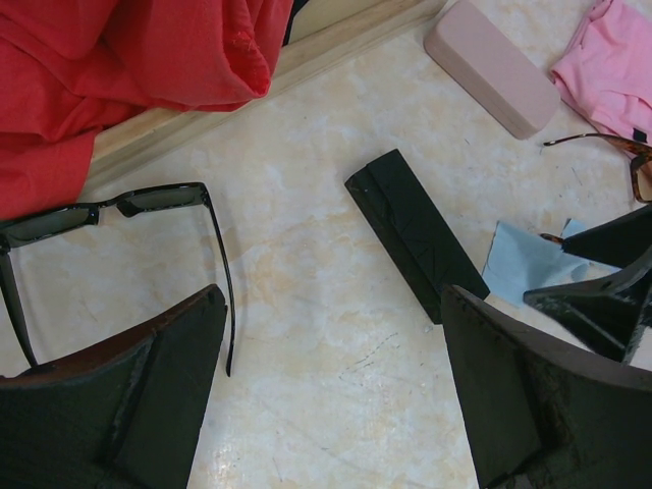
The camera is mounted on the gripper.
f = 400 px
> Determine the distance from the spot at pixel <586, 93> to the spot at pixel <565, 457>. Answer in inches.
20.2 inches.
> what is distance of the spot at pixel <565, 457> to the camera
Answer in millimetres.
70 millimetres.
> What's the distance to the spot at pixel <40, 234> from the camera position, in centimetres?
28.9 centimetres.
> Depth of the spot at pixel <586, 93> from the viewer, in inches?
18.1 inches.
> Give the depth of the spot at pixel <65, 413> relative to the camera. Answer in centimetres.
6.2 centimetres.
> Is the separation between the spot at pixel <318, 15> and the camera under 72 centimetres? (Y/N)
Y.
